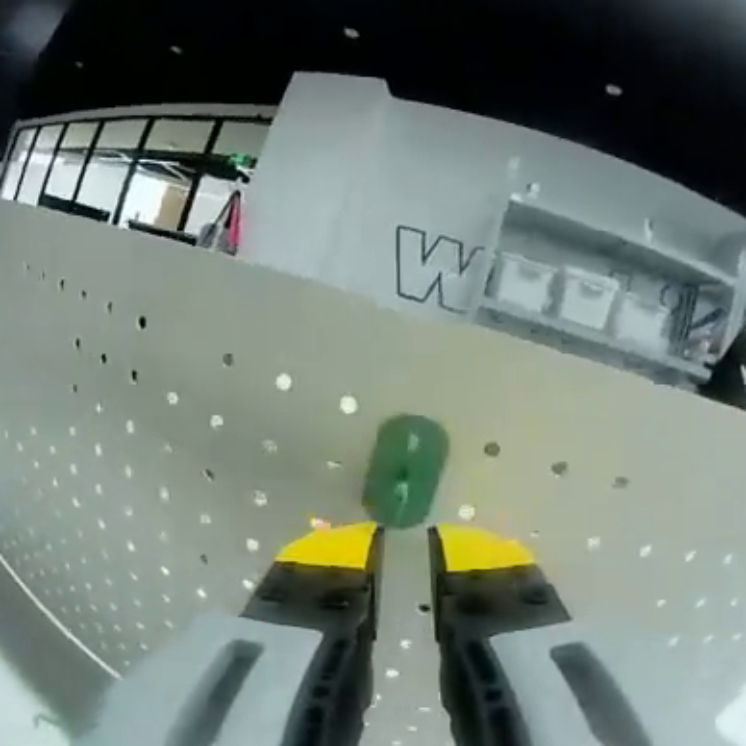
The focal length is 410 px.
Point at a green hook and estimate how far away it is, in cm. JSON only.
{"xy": [404, 468], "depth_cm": 13.7}
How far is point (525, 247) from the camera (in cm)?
244.5
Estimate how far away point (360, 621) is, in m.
0.057
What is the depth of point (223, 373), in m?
0.148
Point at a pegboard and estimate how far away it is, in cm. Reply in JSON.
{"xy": [147, 458], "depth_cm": 15.8}
